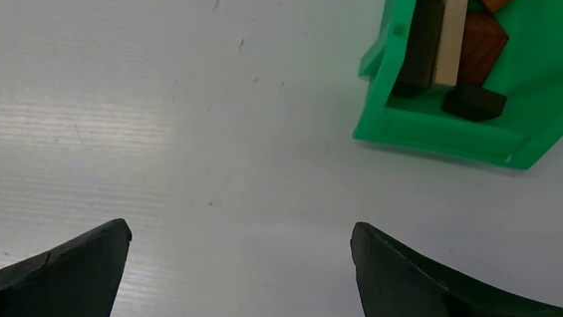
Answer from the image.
How far should you strafe to line up with the green bin at x=443, y=144 (cm)?
Answer:
right 13.3 cm
tcp to the green bin at x=443, y=144 along the approach axis, how far
Report lengths in cm.
Answer:
10.6 cm
